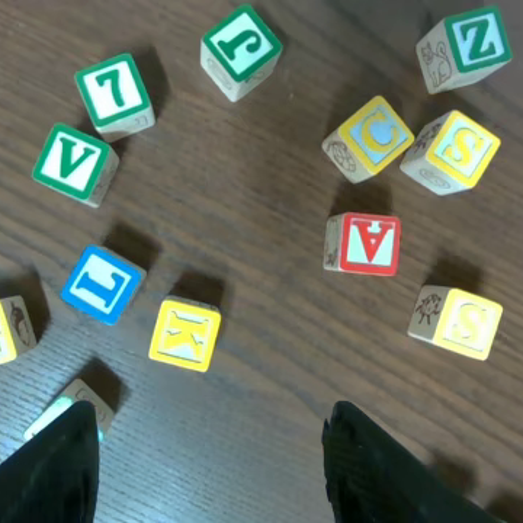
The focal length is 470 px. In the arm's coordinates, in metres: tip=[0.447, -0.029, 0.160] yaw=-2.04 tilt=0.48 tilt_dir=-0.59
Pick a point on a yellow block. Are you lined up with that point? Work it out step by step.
Yellow block: at (186, 320)
Where the gripper would land: (189, 336)
Gap right in the picture ≈ -0.002 m
Gap up in the picture ≈ 0.008 m
Picture right, in the arm's axes = (cos(yaw), sin(yaw)) = (cos(-2.04), sin(-2.04)) = (-0.452, -0.892)
Picture up, in the arm's axes = (-sin(yaw), cos(yaw)) = (0.892, -0.452)
Move = gap right × picture right + gap up × picture up = -0.002 × (-0.452, -0.892) + 0.008 × (0.892, -0.452) = (0.008, -0.002) m
Goal = tip + move = (0.447, -0.029) + (0.008, -0.002) = (0.455, -0.031) m
Distance to move = √(0.008² + (-0.002)²) = 0.008 m
Lined up (within 0.02 m)? 0.008 < 0.02, so yes
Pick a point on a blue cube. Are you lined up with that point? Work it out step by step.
Blue cube: at (99, 289)
Where the gripper would land: (189, 336)
Gap right in the picture ≈ -0.044 m
Gap up in the picture ≈ 0.023 m
Picture right, in the arm's axes = (cos(yaw), sin(yaw)) = (cos(-2.04), sin(-2.04)) = (-0.452, -0.892)
Picture up, in the arm's axes = (-sin(yaw), cos(yaw)) = (0.892, -0.452)
Move = gap right × picture right + gap up × picture up = -0.044 × (-0.452, -0.892) + 0.023 × (0.892, -0.452) = (0.040, 0.029) m
Goal = tip + move = (0.447, -0.029) + (0.040, 0.029) = (0.487, 0.000) m
Distance to move = √(0.040² + 0.029²) = 0.049 m
Lined up (within 0.02 m)? 0.049 ≥ 0.02, so no
